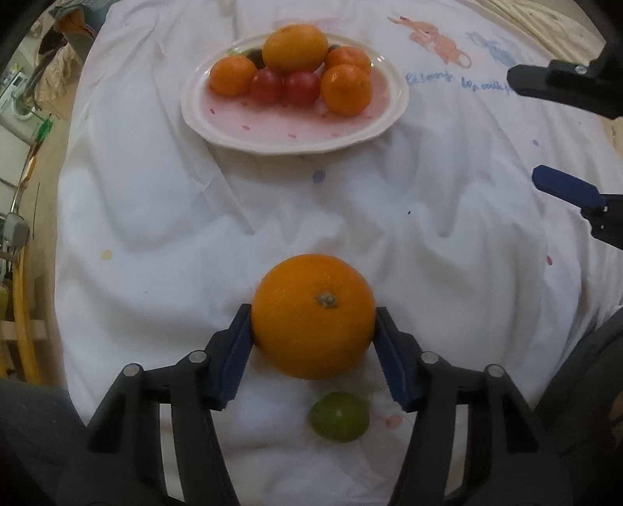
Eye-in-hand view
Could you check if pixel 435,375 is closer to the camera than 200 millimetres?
Yep.
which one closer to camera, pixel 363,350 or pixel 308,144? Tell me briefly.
Pixel 363,350, I think.
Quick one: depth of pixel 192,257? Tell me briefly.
Around 140 millimetres.
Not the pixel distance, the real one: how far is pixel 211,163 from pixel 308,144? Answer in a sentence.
It comes to 73 millimetres.
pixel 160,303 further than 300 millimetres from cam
Nope.
